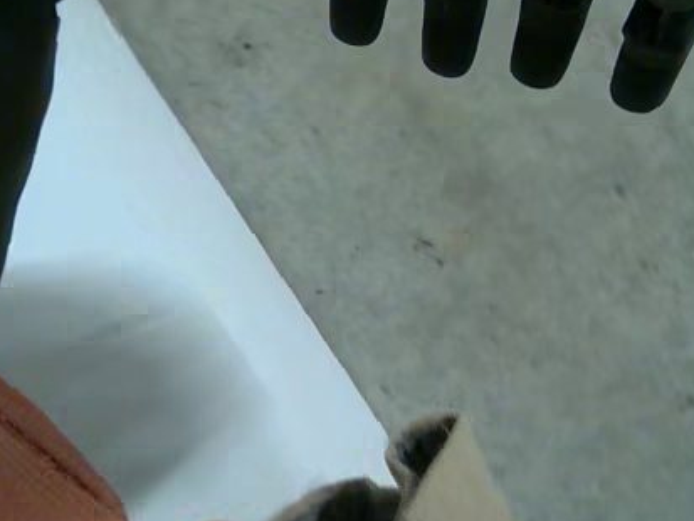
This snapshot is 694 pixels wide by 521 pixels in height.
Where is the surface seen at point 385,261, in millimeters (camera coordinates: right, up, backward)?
(30, -1, -518)

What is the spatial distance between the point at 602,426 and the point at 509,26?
30.6 centimetres

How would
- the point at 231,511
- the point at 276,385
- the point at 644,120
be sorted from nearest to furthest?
the point at 231,511 < the point at 276,385 < the point at 644,120

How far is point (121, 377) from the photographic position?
0.238 metres

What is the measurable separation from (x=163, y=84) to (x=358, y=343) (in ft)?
0.840

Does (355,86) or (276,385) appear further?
(355,86)

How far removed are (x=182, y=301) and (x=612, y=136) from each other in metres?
0.334

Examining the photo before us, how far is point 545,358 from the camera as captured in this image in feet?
1.666

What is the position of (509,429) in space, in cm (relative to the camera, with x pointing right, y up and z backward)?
(12.8, -13.3, -51.6)

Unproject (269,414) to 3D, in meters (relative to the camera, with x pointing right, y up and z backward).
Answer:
(-0.040, -0.080, -0.339)

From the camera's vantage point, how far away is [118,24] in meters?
0.529

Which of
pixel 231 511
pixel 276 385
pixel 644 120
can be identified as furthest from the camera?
pixel 644 120

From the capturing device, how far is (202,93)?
52.6 centimetres

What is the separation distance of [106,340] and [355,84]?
1.064ft

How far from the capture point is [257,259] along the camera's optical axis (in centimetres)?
49.9

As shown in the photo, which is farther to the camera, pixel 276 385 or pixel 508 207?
pixel 508 207

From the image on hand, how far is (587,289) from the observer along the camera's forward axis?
0.499m

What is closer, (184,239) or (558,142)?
(184,239)

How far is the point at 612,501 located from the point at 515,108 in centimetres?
31.2

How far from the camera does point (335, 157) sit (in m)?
0.516

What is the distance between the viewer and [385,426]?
53.0 cm

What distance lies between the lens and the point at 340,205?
0.519 m

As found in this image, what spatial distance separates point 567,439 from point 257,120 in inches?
13.61
